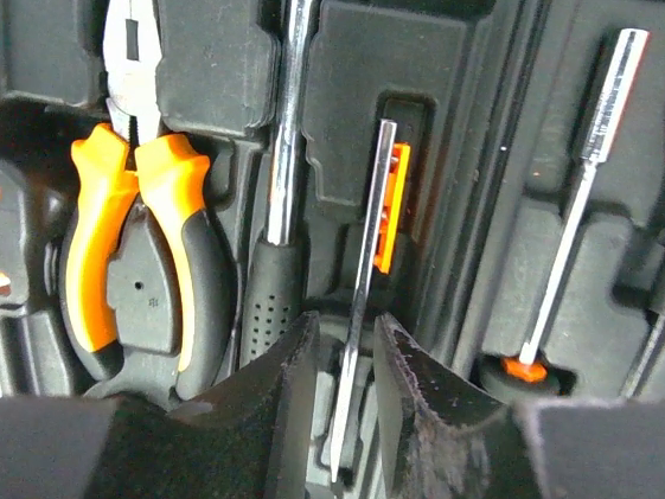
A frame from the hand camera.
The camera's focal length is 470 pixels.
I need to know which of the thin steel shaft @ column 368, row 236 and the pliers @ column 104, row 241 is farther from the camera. The pliers.
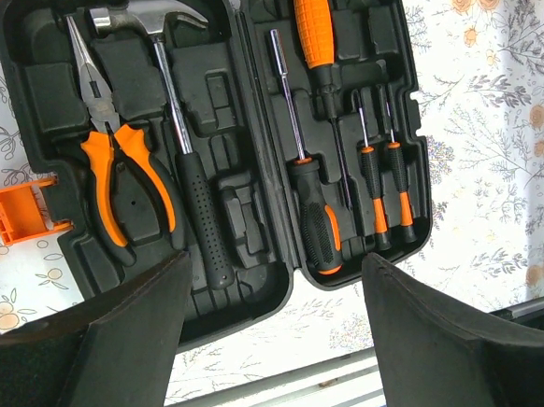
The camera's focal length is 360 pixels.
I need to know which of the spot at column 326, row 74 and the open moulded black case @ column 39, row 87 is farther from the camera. The spot at column 326, row 74.
